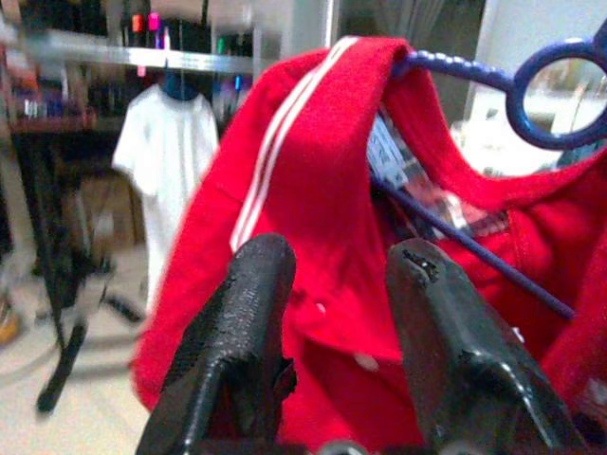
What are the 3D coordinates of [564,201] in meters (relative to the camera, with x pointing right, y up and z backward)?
(0.140, 0.014, -0.203)

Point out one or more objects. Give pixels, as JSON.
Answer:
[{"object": "blue hanger", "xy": [531, 89]}]

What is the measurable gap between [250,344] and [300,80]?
0.591 feet

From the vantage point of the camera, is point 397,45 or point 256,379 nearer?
point 256,379

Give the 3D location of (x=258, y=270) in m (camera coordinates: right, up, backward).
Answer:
(-0.009, -0.009, -0.076)

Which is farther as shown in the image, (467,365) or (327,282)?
(327,282)

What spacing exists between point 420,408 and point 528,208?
179 mm

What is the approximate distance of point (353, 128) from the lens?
0.18 metres

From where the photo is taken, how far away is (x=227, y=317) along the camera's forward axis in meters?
0.07

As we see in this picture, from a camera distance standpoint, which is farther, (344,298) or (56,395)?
(56,395)

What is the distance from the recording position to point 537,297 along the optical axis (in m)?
0.20

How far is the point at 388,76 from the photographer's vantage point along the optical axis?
0.695ft

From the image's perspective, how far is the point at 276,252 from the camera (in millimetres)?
84

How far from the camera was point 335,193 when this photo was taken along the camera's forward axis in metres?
0.19

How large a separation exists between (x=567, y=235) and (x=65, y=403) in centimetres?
118.1

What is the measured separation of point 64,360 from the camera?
3.469ft

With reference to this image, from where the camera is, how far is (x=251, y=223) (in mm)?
209

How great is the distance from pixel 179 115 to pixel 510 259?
35.66 inches
